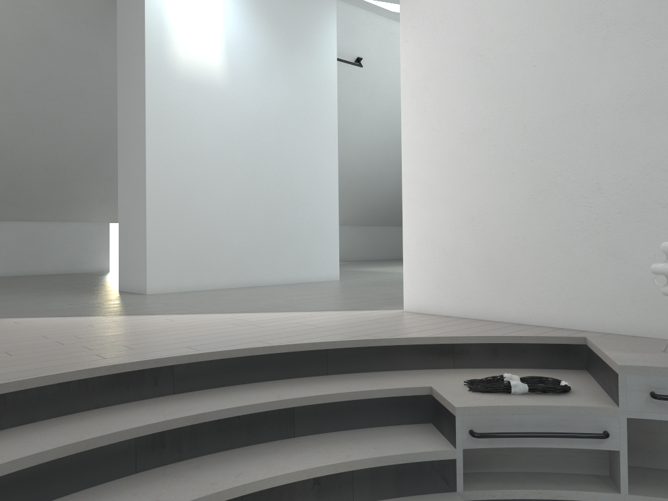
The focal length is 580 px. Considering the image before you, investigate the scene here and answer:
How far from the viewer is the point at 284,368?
9.47 ft

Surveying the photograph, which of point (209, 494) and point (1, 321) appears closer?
point (209, 494)

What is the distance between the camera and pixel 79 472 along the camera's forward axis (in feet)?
6.61

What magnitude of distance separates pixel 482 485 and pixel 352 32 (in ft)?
26.8

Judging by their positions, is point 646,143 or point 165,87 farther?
point 165,87

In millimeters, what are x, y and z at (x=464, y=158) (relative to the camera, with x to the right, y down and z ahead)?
(859, -495, 3818)

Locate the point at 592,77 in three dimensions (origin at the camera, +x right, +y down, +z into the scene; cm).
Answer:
(143, -86, 320)

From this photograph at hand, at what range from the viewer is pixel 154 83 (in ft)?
19.4

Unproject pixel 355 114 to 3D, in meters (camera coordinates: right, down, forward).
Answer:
(0.41, -2.29, 11.16)

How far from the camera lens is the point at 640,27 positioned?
9.89ft

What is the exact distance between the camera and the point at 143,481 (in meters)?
2.09

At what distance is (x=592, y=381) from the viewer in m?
2.78

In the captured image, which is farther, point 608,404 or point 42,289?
point 42,289

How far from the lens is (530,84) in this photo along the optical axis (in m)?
3.47

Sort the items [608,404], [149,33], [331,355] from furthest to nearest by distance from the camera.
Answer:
[149,33], [331,355], [608,404]

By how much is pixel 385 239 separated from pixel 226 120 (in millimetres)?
9764

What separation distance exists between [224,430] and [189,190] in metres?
4.13

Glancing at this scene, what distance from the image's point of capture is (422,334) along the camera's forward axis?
314 centimetres

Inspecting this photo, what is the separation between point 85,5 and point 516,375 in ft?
22.1

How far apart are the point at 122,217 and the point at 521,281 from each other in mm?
4406

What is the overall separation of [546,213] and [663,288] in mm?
989

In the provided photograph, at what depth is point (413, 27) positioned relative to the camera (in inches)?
163

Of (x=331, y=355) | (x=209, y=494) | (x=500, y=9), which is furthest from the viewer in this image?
(x=500, y=9)
